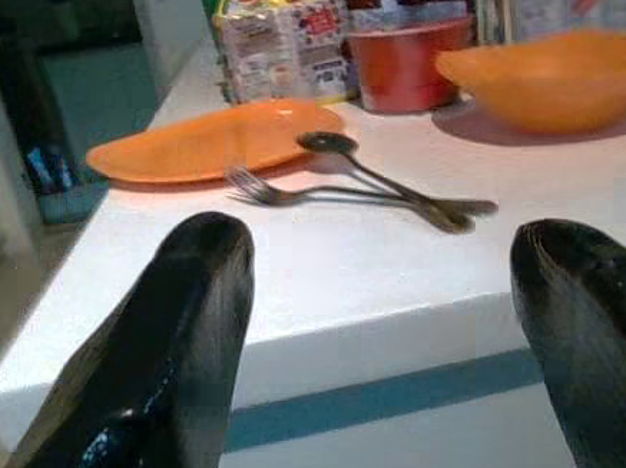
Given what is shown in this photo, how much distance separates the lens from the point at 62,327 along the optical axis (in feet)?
0.944

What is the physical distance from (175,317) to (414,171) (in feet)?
1.141

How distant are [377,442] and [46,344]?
16.5cm

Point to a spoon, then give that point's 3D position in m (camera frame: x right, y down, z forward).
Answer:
[373,173], at (0.040, -0.040, 0.386)

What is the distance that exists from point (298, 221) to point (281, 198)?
0.114ft

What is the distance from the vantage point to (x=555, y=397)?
9.1 cm

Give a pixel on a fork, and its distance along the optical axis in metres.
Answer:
[308, 193], 0.385 metres

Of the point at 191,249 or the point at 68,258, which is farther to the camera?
the point at 68,258

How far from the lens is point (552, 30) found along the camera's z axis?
529 millimetres

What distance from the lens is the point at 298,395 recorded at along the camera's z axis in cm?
26.5

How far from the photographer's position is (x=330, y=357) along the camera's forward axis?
257mm

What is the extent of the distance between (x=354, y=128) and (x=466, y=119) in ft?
0.325

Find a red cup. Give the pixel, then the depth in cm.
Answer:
(408, 66), 51.3 cm

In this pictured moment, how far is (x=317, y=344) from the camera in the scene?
0.832ft

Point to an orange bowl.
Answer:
(566, 80)

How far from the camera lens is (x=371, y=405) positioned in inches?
11.28

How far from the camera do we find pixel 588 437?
0.261 ft

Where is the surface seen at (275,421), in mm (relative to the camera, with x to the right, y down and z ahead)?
(-17, 89, 285)

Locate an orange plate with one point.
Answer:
(218, 142)

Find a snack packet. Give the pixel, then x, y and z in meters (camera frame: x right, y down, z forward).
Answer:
(285, 27), at (-0.028, -0.212, 0.588)

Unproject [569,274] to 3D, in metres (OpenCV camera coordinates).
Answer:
(0.036, 0.006, 0.081)

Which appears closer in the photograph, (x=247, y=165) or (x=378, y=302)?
(x=378, y=302)

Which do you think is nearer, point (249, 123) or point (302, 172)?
point (302, 172)
